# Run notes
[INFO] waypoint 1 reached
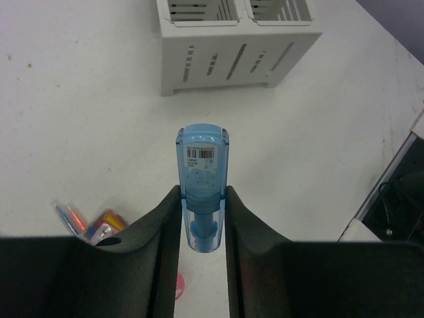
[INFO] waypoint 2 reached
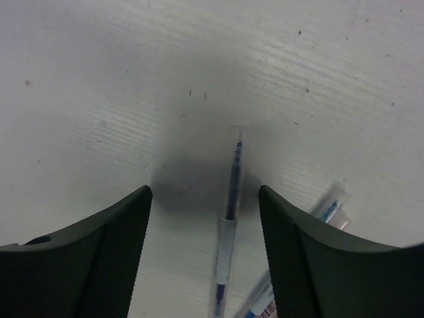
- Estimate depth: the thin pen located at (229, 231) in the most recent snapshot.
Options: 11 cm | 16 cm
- 16 cm
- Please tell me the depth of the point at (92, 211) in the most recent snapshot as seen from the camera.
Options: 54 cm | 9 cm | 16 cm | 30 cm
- 16 cm
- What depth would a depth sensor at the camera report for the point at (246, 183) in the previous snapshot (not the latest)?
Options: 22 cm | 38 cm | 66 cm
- 38 cm
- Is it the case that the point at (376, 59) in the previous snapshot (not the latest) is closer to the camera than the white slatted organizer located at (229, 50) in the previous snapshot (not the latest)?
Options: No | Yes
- No
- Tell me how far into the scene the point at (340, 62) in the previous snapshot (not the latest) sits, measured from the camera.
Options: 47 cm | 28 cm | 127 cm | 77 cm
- 47 cm
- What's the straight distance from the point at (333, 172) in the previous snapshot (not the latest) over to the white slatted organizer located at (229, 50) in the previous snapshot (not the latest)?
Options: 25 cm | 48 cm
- 25 cm
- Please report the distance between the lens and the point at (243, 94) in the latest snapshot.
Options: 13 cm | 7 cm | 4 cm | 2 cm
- 13 cm
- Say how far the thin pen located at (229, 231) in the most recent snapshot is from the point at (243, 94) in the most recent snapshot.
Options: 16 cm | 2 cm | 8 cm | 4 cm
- 8 cm
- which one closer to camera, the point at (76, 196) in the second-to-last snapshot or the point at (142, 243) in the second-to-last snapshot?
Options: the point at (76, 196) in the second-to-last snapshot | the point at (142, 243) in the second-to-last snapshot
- the point at (142, 243) in the second-to-last snapshot
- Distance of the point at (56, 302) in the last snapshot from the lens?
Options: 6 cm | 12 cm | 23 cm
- 6 cm
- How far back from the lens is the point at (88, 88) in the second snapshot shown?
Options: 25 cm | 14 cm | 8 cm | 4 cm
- 14 cm
